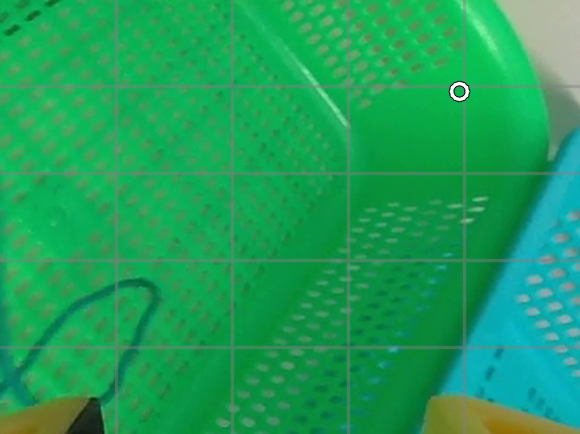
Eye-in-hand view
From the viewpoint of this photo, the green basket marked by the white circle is 32.6 cm away.
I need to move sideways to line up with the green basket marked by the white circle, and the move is 9.6 cm to the right.
